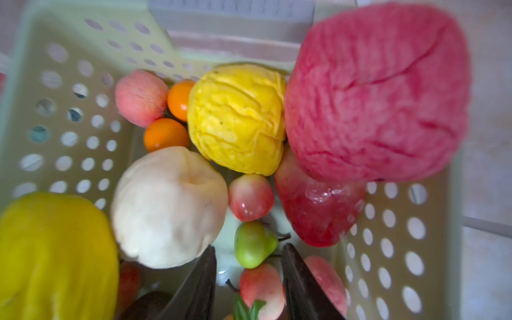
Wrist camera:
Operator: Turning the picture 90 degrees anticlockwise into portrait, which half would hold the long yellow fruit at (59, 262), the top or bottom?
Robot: bottom
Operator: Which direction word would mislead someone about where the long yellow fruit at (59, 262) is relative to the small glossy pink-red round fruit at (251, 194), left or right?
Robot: right
